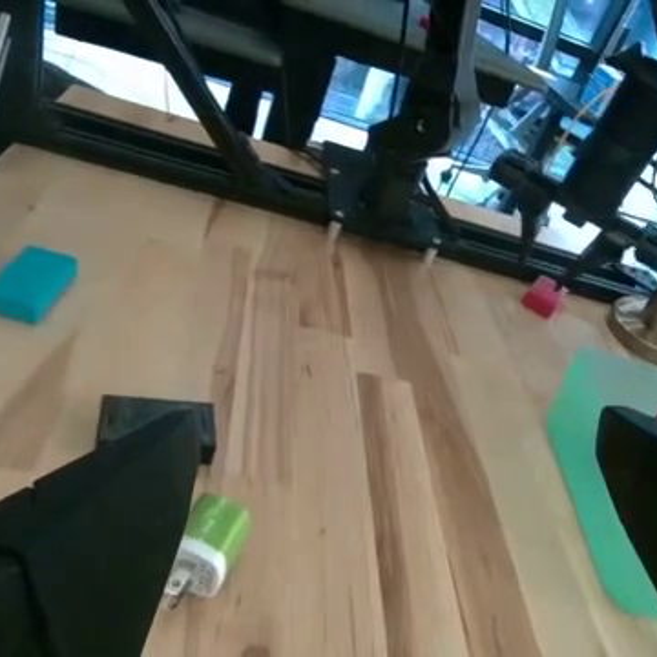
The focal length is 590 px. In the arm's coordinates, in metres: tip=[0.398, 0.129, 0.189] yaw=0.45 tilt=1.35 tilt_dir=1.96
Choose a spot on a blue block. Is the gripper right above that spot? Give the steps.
Blue block: at (20, 294)
Spot straight below the gripper: below the picture
Offset right in the picture ≈ -0.182 m
Offset up in the picture ≈ 0.237 m
Picture right, in the arm's axes = (cos(yaw), sin(yaw)) = (cos(0.45), sin(0.45)) = (0.900, 0.435)
Picture up, in the arm's axes = (-sin(yaw), cos(yaw)) = (-0.435, 0.900)
Move = offset right × picture right + offset up × picture up = -0.182 × (0.900, 0.435) + 0.237 × (-0.435, 0.900) = (-0.267, 0.134) m
Goal = tip + move = (0.398, 0.129) + (-0.267, 0.134) = (0.131, 0.263) m
Distance to move = √((-0.267)² + 0.134²) = 0.299 m
Lined up (within 0.02 m)? 0.299 ≥ 0.02, so no
